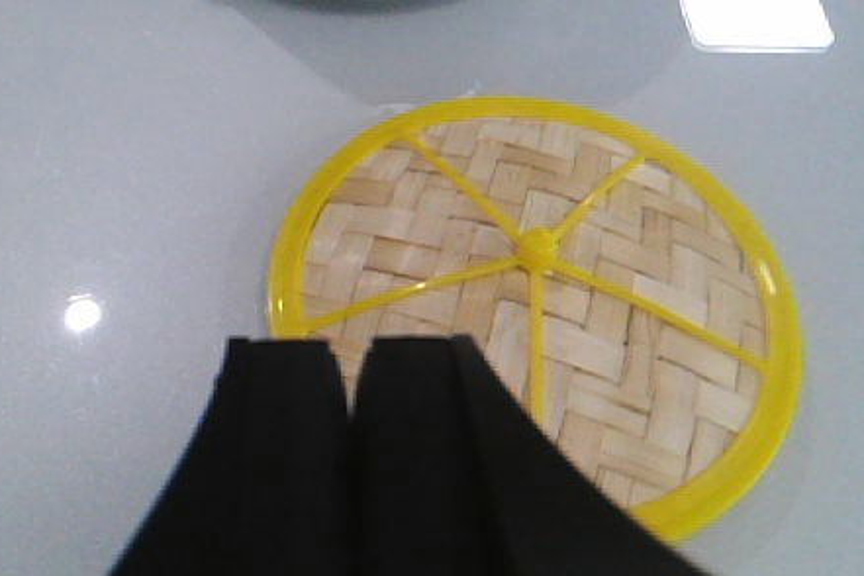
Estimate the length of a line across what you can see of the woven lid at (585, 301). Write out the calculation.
Real size ≈ 21.8 cm
Edges: (315, 174), (794, 400)
Size in the image = √((794 − 315)² + (400 − 174)²) = 530 px
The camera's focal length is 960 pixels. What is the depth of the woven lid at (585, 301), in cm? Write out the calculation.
Depth = focal length × real size / size in the image = 960 × 21.8 / 530 = 39.5 cm
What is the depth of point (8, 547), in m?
0.362
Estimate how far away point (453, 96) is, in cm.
50.9
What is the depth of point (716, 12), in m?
0.550
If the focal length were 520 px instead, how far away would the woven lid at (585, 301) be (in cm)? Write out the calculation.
Depth = focal length × real size / size in the image = 520 × 21.8 / 530 = 21.4 cm
